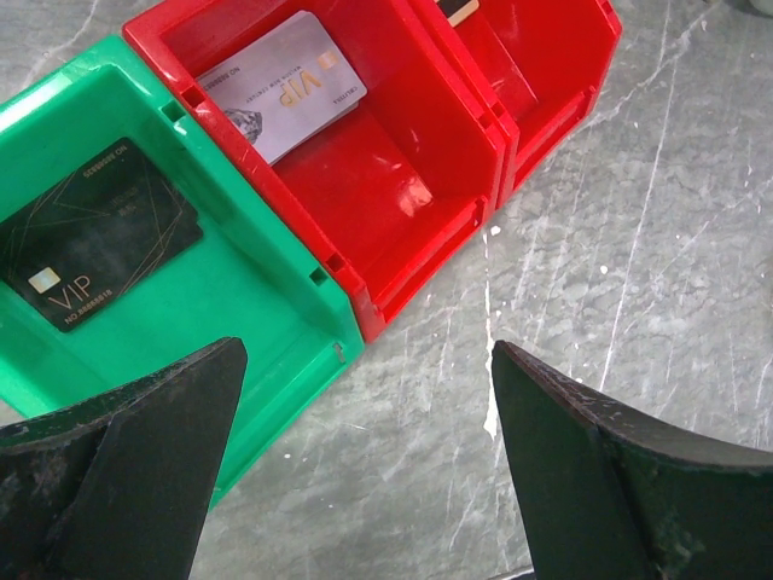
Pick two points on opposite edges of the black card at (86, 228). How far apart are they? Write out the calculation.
True span: about 6.2 cm
Edges: (55, 184), (129, 289)
Span in the image = sqrt((129 - 55)^2 + (289 - 184)^2) = 128 px
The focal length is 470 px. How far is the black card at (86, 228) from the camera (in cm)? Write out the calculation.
Distance = focal length * true span / span in the image = 470 * 6.2 / 128 = 22.8 cm
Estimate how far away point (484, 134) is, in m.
0.247
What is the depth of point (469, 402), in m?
0.337
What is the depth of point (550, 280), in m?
0.366
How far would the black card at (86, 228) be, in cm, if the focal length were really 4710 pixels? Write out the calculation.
Distance = focal length * true span / span in the image = 4710 * 6.2 / 128 = 228.1 cm
